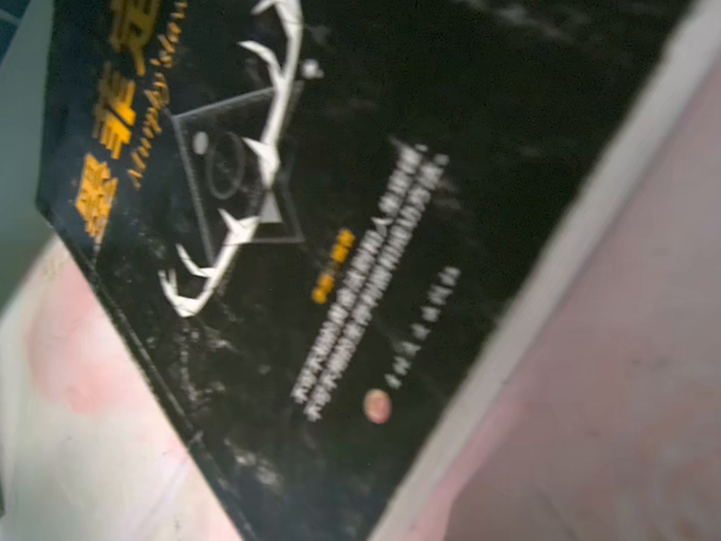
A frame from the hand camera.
Which object lies further away from the lens, the spot at pixel (x=72, y=35) or the spot at pixel (x=385, y=43)? The spot at pixel (x=72, y=35).
In this picture, how far from the camera is the spot at pixel (x=265, y=273)? 11.7 centimeters.
hey which is further back, the spot at pixel (x=716, y=388) or the spot at pixel (x=494, y=499) The spot at pixel (x=494, y=499).
How far away does the spot at pixel (x=613, y=106) sit from the point where this was shot? 6.3 centimeters.
What's the length of the vector from the spot at pixel (x=494, y=499) to the spot at pixel (x=590, y=305)? 4.5 centimeters.
